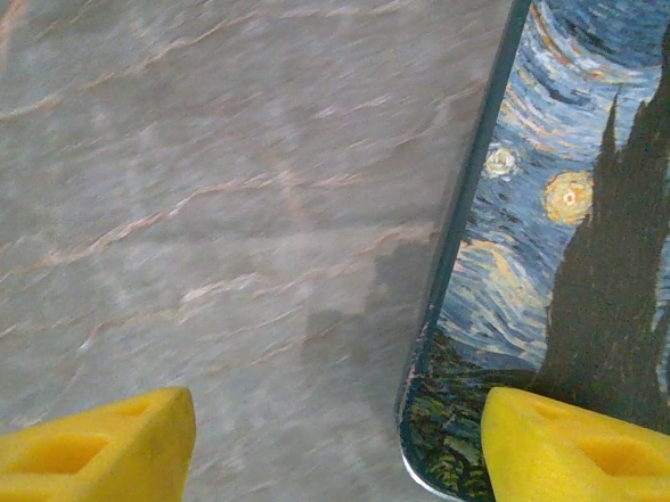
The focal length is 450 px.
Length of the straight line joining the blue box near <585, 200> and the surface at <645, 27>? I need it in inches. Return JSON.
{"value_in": 1.5}
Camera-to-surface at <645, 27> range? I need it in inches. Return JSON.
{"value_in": 3.5}
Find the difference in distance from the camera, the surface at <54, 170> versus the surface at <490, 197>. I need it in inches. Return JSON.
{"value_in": 4.1}
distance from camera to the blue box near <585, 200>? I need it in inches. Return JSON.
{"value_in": 3.6}
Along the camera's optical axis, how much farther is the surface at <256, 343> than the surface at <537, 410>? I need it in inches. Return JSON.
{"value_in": 3.9}
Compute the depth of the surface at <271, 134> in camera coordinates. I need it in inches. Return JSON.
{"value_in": 7.2}
